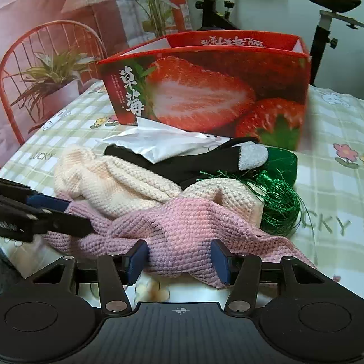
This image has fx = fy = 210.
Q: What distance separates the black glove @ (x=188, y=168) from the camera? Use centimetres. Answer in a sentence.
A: Along the camera's viewing axis, the black glove @ (x=188, y=168) is 19.7 centimeters out.
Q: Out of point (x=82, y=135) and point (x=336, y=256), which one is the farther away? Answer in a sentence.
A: Of point (x=82, y=135) and point (x=336, y=256), the more remote from the camera is point (x=82, y=135).
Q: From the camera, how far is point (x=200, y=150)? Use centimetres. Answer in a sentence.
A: In this image, the depth of point (x=200, y=150) is roughly 26.3 centimeters.
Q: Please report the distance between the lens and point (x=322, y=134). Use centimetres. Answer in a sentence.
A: Looking through the camera, point (x=322, y=134) is about 26.5 centimeters away.
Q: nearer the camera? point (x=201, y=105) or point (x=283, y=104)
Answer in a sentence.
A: Between point (x=201, y=105) and point (x=283, y=104), the one that comes first in depth is point (x=283, y=104).
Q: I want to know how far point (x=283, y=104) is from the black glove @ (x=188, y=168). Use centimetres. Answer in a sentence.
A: Point (x=283, y=104) and the black glove @ (x=188, y=168) are 13.8 centimeters apart.
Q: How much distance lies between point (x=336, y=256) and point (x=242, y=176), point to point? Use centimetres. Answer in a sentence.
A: The real-world distance between point (x=336, y=256) and point (x=242, y=176) is approximately 11.6 centimeters.
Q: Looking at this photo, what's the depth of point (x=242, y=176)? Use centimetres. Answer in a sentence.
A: The depth of point (x=242, y=176) is 16.9 centimeters.
